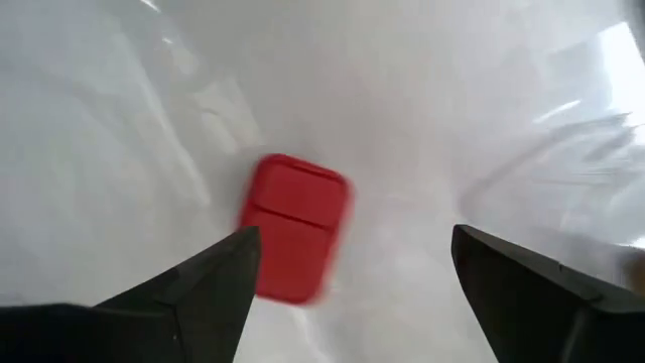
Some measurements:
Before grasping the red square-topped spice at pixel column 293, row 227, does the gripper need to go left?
yep
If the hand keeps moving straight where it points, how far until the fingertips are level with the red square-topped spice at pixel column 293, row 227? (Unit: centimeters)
4 cm along the approach axis.
